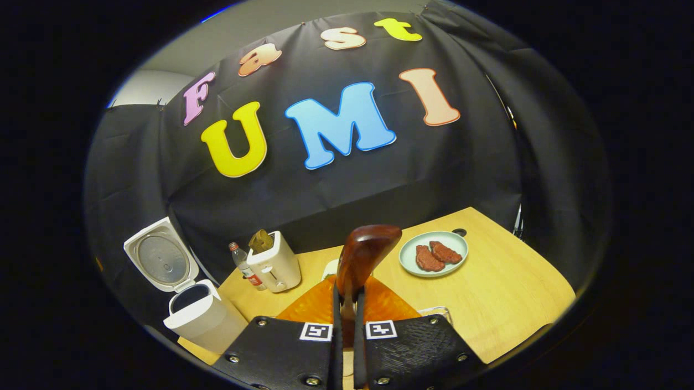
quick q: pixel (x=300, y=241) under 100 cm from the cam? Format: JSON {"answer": true}
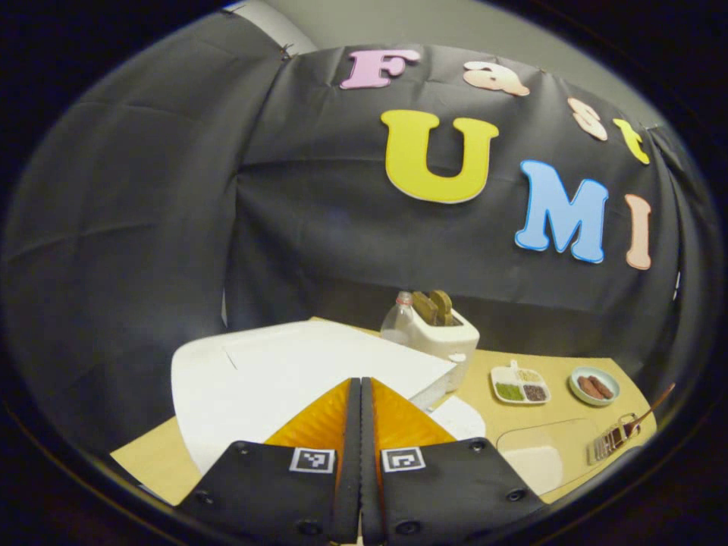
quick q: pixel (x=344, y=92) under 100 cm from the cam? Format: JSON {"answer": true}
